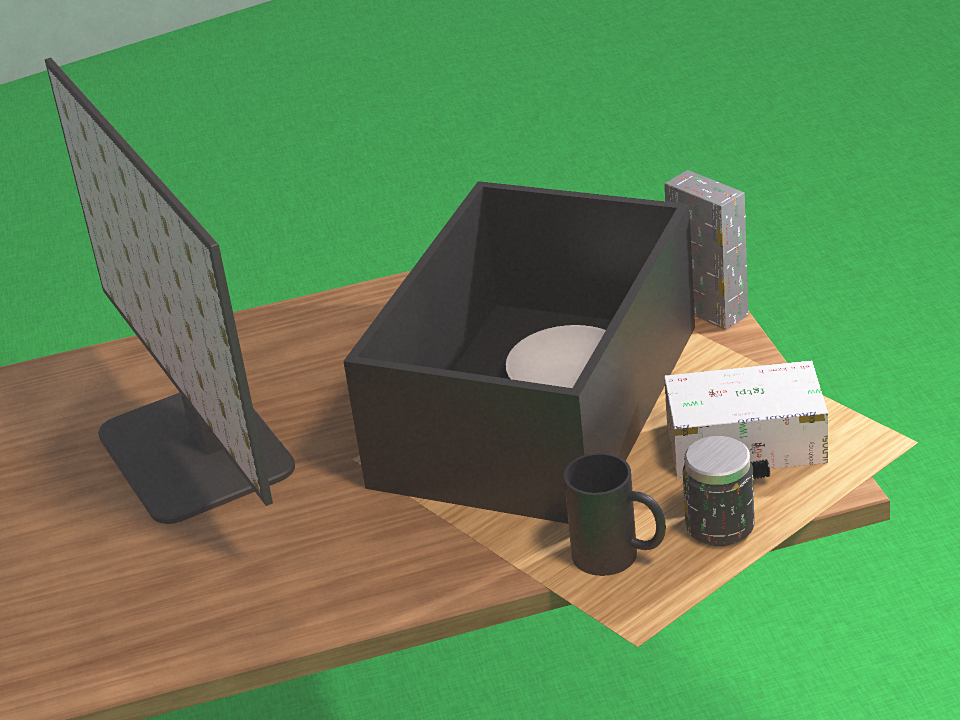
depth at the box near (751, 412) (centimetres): 205
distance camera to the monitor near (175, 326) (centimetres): 205
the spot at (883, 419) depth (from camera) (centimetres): 329
